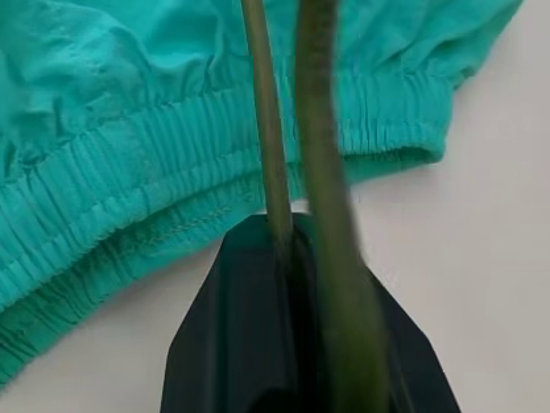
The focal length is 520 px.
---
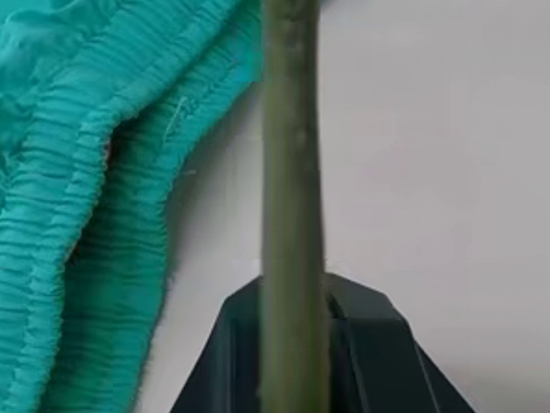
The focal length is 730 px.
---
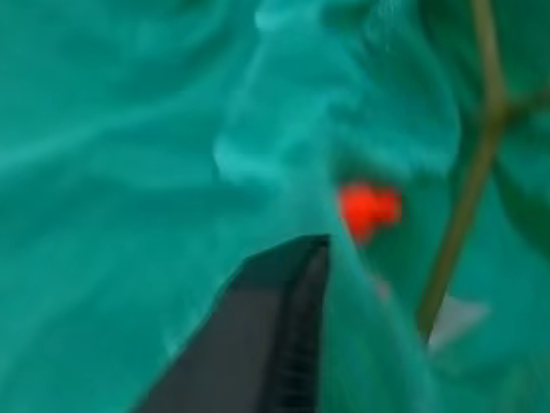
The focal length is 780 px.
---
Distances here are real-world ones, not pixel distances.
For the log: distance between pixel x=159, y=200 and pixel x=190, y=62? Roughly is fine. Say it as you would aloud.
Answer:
thirty-nine millimetres
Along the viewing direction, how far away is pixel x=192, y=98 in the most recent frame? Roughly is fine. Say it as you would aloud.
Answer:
two hundred eight millimetres
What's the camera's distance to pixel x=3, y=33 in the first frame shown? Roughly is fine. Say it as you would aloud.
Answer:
one hundred five millimetres
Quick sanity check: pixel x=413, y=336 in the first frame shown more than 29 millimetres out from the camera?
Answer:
yes
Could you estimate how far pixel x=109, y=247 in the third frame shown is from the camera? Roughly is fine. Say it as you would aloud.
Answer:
one hundred ninety-five millimetres
